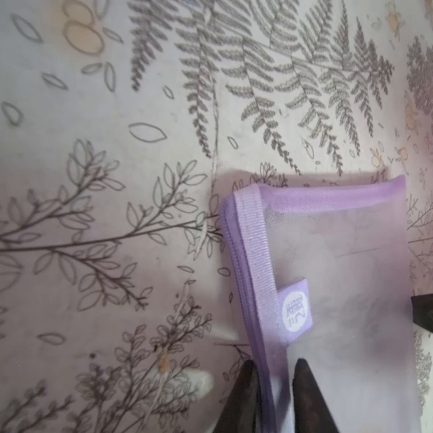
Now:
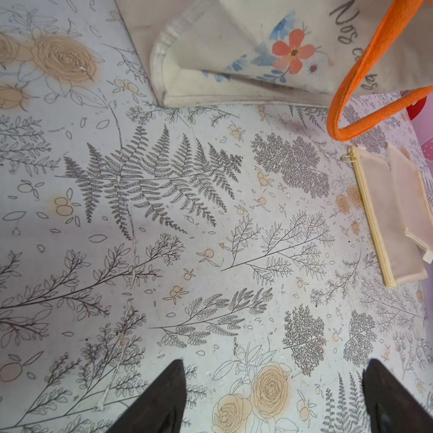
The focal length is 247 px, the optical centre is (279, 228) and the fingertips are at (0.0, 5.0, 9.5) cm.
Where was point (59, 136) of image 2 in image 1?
out of view
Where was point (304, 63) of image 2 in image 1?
out of view
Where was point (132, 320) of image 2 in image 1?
[188, 324]
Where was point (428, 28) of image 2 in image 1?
out of view
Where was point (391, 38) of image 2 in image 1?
out of view
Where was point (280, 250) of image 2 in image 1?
[409, 242]
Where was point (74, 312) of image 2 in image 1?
[74, 289]
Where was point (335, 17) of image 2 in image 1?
out of view
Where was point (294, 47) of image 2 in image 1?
out of view
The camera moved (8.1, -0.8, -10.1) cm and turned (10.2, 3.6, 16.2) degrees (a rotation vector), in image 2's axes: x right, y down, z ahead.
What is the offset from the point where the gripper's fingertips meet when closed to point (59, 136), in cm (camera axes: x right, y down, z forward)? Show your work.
Same point in image 1: out of view, so can't triangulate
Depth by eye: about 18.5 cm
Right of the camera: about -16.5 cm
Down from the camera: about -6.5 cm
Offset = (right, down, depth) - fingertips = (-16.5, -6.5, 18.5) - (0.0, 5.0, 9.5) = (-16.5, -11.5, 9.0) cm
Between the fingers? no
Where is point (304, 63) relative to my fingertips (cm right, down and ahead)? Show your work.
Same point in image 1: out of view, so can't triangulate
Depth by eye: about 24.6 cm
Right of the camera: about 2.5 cm
Down from the camera: about -15.4 cm
Offset = (right, down, depth) - fingertips = (2.5, -15.4, 24.6) - (0.0, 5.0, 9.5) = (2.5, -20.4, 15.1) cm
Between the fingers? no
